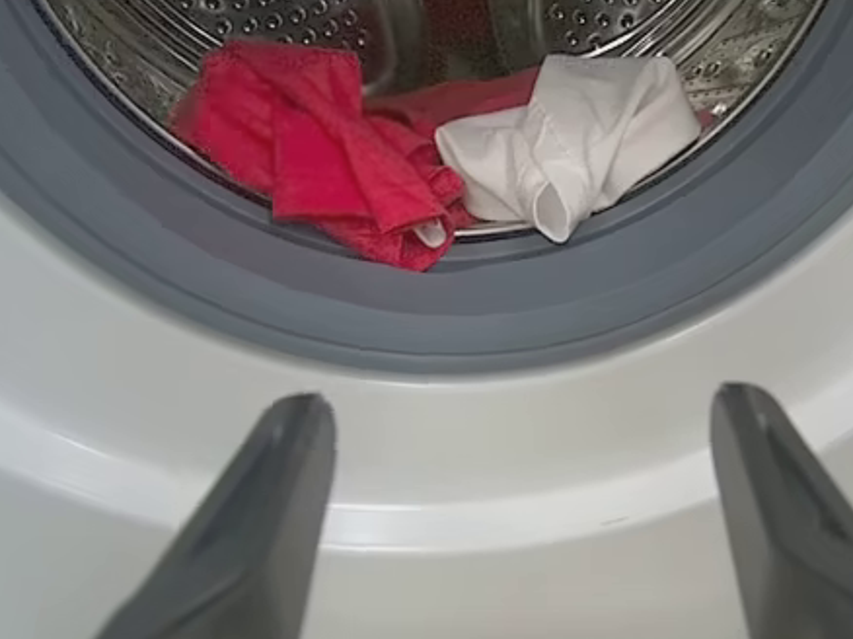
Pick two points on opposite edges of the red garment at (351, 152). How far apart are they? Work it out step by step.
Actual size: about 12.1 cm
Edges: (195, 83), (460, 201)
Size in pixels = sqrt((460 - 195)^2 + (201 - 83)^2) = 290 px
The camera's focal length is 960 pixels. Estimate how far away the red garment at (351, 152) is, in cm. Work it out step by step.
Distance = focal length * actual size / size in pixels = 960 * 12.1 / 290 = 40.1 cm
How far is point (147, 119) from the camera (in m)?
0.366
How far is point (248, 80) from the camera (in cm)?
40.1
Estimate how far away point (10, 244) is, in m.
0.301
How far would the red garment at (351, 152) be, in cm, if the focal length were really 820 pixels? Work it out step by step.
Distance = focal length * actual size / size in pixels = 820 * 12.1 / 290 = 34.2 cm
